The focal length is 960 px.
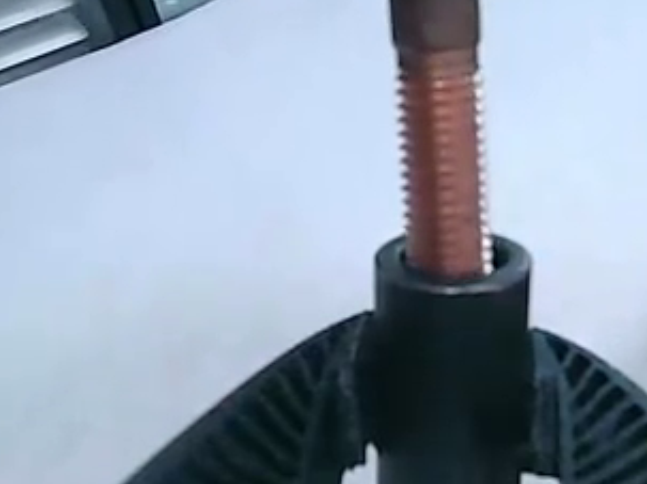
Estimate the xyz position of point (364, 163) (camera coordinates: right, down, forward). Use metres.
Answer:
(0.015, -0.029, 0.354)

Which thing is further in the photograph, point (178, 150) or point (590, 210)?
point (178, 150)

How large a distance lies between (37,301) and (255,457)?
241 millimetres

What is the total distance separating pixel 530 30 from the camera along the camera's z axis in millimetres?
437

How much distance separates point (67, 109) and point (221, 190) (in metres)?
0.173

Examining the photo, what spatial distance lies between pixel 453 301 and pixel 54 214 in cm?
30.6

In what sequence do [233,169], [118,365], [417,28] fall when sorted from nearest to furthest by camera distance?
[417,28] → [118,365] → [233,169]

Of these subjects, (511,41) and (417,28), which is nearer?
(417,28)

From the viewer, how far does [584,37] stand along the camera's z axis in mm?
413

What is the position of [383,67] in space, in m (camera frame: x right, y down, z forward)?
(0.027, -0.081, 0.443)

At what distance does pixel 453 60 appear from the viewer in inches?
3.79

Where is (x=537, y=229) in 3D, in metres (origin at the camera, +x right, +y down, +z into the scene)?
(0.063, -0.004, 0.280)

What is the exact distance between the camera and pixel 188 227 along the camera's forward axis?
1.133 ft

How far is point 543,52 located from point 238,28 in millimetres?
215

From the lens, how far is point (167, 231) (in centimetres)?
34.6

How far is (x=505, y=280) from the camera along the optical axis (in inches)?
4.15

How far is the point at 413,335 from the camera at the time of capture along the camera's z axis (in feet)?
0.353

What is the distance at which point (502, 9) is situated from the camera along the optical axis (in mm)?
478

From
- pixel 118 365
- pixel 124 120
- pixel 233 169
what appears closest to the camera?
pixel 118 365

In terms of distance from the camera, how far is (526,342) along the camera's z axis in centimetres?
11.1

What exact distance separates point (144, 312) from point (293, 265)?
46mm

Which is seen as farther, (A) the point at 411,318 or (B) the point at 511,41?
(B) the point at 511,41
